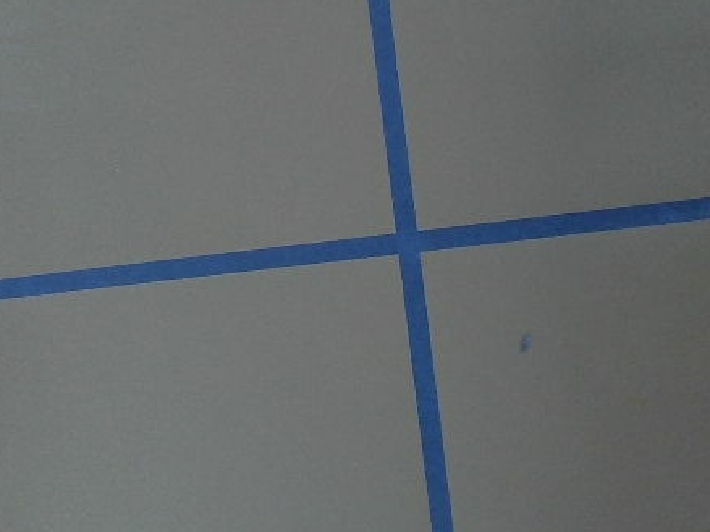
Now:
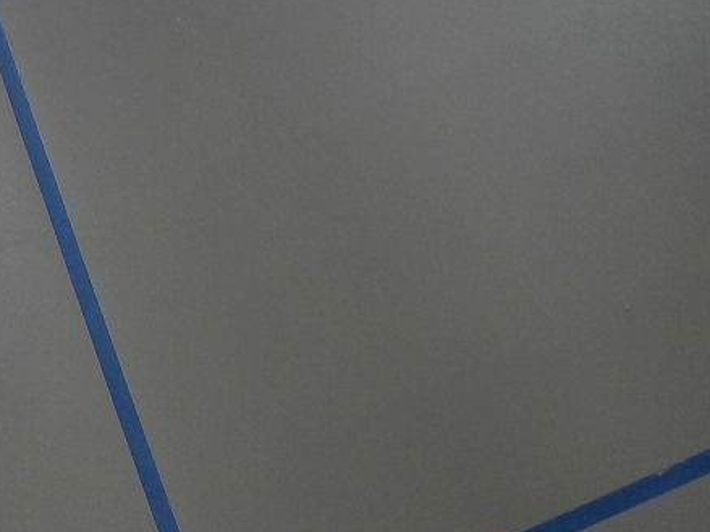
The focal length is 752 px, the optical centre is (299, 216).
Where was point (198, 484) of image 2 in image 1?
[428, 58]
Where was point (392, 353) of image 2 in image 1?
out of view
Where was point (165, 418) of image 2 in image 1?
out of view
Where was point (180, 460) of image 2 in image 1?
[415, 29]
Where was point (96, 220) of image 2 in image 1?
out of view
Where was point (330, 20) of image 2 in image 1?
out of view
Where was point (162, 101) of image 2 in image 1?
out of view
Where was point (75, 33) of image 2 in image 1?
out of view
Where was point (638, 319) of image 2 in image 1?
out of view
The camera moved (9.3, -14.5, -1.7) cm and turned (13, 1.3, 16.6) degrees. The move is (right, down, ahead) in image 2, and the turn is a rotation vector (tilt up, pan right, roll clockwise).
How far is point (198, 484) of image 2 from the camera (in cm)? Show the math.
Same point in image 1: (428, 58)
Lens distortion: small
Without the rotation = (428, 58) rotated by (-13, -1.3, -16.6) degrees = (383, 202)
Shift in y = 202 − 484 = -282 px
Pixels from centre = 202 − 216 = -14 px
Depth = (focal length × move down − pixels from centre × move ahead) / shift = (752 × (-14.5) − (-14) × (-1.7)) / (-282) = (-10904 − 23.8) / (-282) = -10927.8 / (-282) = 38.8 cm
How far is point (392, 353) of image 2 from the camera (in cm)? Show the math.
Same point in image 1: out of view, so can't triangulate
Depth ≈ 39.3 cm
